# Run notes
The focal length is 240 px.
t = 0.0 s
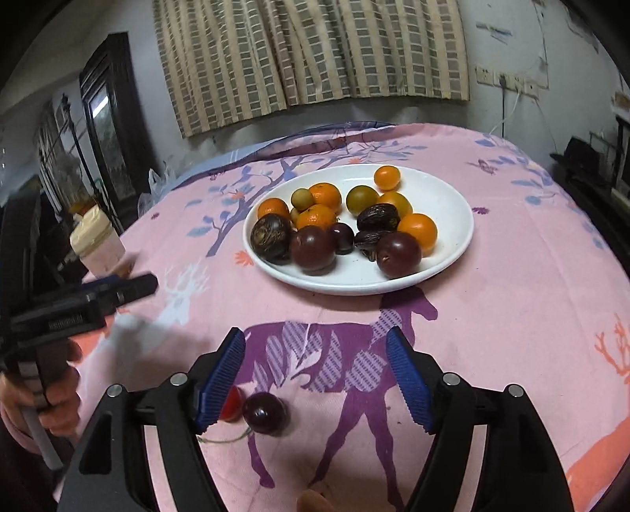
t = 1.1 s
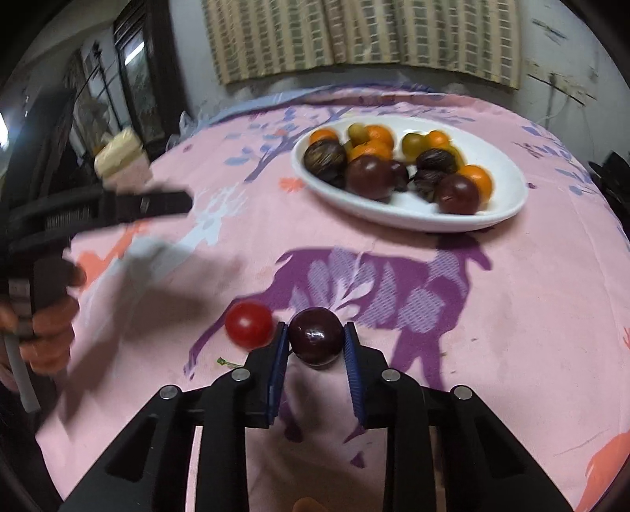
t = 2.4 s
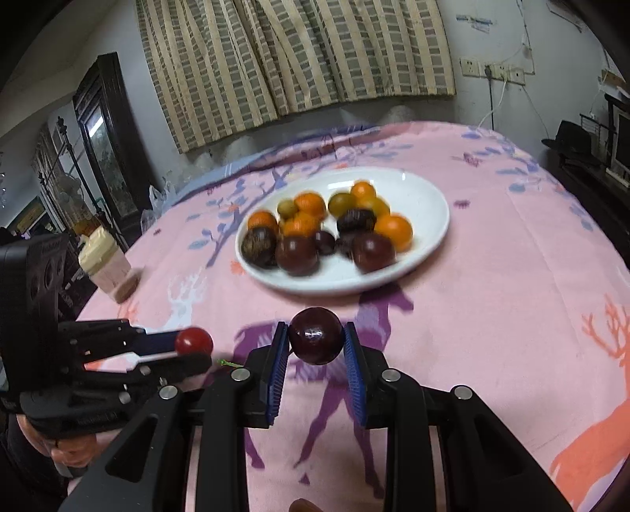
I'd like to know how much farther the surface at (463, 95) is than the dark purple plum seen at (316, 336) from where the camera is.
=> 23.5 inches.
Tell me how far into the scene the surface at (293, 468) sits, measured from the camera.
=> 4.7 inches.
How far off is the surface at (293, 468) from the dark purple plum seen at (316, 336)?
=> 4.0 inches.
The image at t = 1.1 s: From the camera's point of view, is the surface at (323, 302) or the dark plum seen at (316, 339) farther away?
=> The surface at (323, 302).
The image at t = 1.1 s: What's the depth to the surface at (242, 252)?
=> 7.7 inches.
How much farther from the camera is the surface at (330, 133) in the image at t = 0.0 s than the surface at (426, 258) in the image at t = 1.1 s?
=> 13.6 inches.
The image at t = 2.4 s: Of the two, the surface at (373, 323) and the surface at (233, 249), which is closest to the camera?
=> The surface at (373, 323).
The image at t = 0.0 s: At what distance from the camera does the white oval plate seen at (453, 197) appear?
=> 9.8 inches.
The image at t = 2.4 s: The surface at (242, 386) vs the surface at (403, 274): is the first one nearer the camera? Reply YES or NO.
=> YES.
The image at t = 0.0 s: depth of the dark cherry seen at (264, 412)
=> 4.9 inches.
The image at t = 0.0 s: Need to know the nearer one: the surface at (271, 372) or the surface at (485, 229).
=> The surface at (271, 372).
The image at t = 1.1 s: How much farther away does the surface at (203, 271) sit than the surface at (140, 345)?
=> 1.7 inches.
